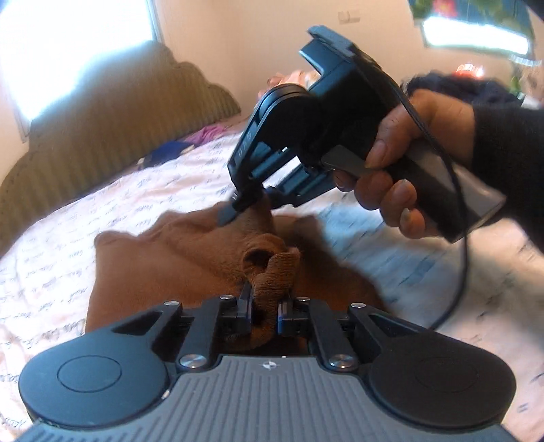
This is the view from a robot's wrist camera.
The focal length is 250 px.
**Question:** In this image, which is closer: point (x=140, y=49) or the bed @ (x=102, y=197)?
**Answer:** The closer one is the bed @ (x=102, y=197).

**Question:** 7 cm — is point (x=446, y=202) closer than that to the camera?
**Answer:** No

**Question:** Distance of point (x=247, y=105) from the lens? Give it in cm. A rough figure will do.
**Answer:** 213 cm, roughly.

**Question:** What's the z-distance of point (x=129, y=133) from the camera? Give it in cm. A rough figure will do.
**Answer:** That's 122 cm.

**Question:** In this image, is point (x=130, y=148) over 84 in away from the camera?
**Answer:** No

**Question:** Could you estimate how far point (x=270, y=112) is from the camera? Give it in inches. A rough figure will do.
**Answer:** Maybe 5 in.

